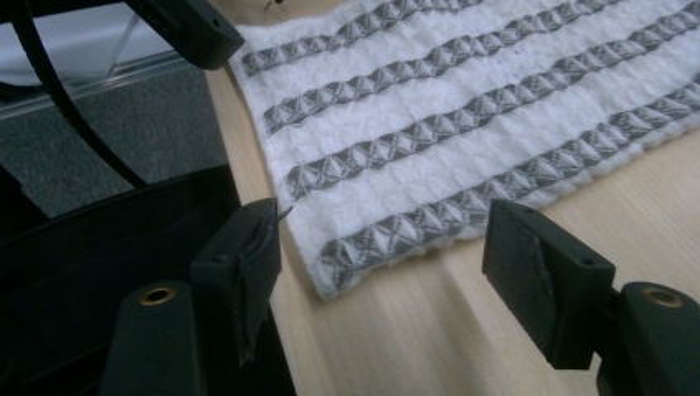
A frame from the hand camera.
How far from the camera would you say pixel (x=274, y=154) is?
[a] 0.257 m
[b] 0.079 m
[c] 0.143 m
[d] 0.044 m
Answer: c
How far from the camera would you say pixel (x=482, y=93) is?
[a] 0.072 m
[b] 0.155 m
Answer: b
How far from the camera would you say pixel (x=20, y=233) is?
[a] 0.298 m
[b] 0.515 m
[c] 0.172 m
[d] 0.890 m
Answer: a
